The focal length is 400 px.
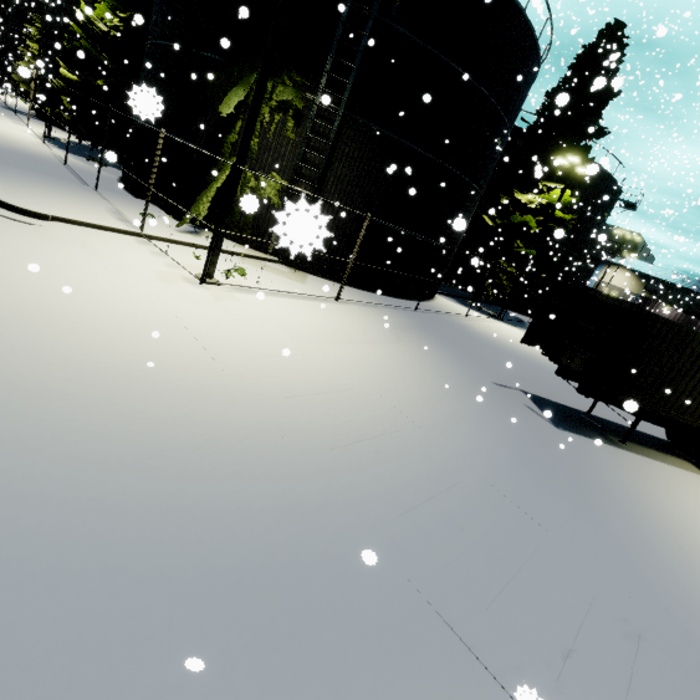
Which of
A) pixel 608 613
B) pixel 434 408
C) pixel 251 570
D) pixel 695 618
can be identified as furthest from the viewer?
pixel 434 408

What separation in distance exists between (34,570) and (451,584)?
4019 mm

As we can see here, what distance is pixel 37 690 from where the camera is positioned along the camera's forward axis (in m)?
2.71

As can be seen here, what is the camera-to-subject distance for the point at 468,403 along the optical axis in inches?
395

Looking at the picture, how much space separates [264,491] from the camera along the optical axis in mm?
4906

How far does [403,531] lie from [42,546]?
3.70 m

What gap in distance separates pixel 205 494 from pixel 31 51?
53335 mm

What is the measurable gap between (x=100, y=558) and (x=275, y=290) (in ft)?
30.1

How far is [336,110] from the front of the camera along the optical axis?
14.0 metres

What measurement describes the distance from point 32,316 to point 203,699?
610 centimetres

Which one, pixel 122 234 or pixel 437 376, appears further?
pixel 122 234

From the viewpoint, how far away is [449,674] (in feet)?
12.2

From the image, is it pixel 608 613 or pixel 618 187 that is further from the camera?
pixel 618 187

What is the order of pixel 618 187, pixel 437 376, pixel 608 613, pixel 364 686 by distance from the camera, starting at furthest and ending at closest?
pixel 618 187
pixel 437 376
pixel 608 613
pixel 364 686

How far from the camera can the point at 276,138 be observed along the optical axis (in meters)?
14.3

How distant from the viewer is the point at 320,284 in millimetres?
15369

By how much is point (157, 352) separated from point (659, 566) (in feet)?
29.9

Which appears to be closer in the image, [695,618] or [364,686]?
[364,686]

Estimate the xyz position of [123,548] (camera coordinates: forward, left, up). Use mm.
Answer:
(3700, 2004, -1761)

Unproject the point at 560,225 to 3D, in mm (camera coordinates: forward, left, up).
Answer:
(24741, -13532, 8016)

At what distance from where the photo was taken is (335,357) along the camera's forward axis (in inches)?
376

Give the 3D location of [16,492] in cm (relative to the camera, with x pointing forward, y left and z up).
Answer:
(382, 304, -130)

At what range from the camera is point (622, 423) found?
13788 millimetres
